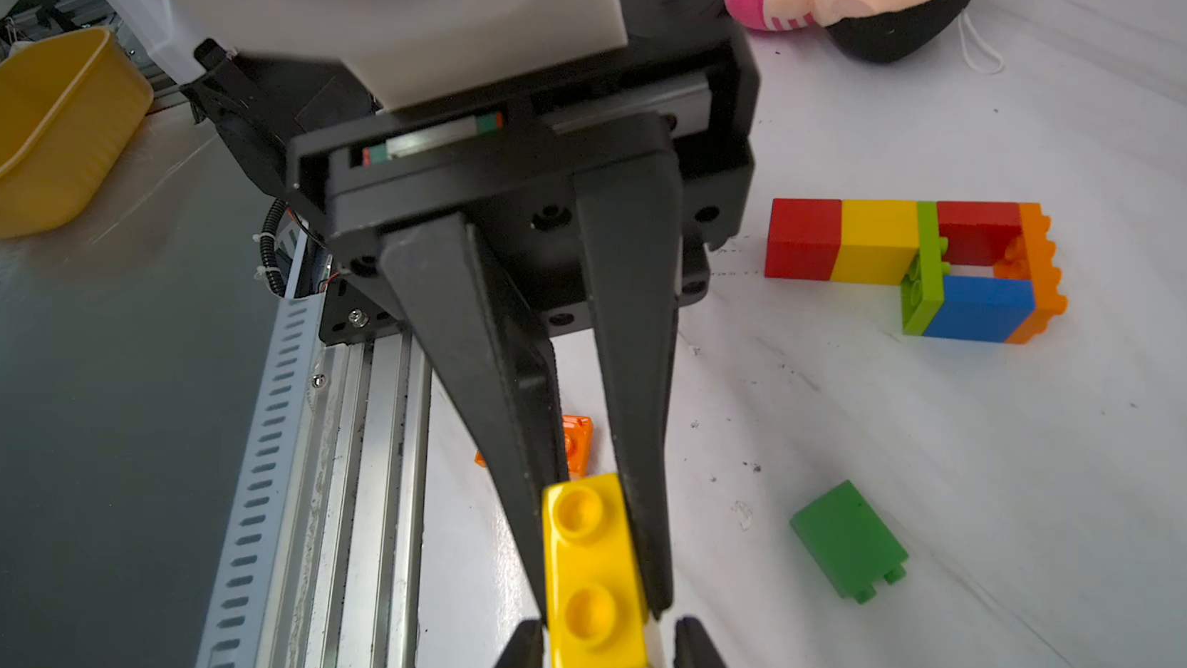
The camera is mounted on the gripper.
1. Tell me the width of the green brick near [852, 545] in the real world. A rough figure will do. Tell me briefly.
Roughly 0.03 m.
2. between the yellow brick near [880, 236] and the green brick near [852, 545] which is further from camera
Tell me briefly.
Probably the yellow brick.
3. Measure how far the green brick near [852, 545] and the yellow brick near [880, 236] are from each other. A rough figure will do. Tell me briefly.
The distance is about 0.15 m.
